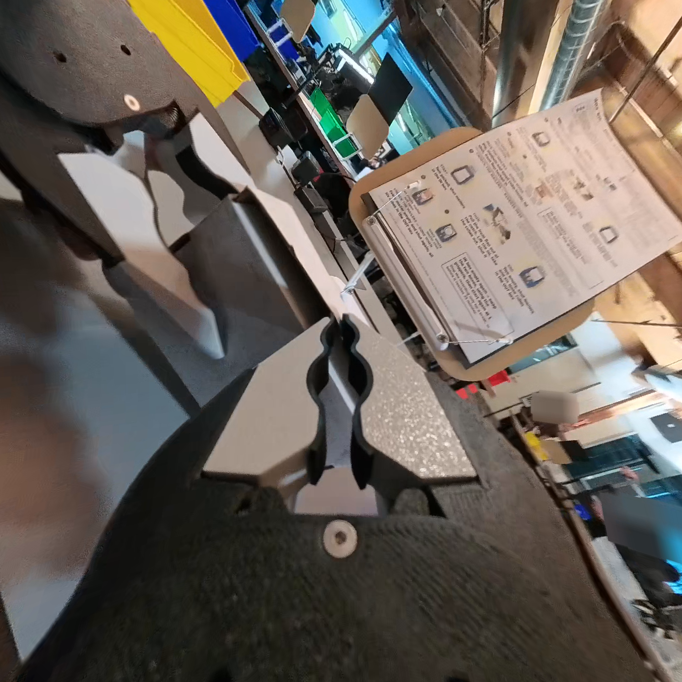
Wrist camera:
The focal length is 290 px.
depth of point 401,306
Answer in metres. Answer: about 2.489 m
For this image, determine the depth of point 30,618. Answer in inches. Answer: about 4.3 in
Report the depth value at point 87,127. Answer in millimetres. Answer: about 116 mm
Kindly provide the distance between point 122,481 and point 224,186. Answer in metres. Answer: about 0.174 m
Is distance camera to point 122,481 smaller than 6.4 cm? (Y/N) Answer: N
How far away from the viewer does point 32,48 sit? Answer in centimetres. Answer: about 10.0 cm
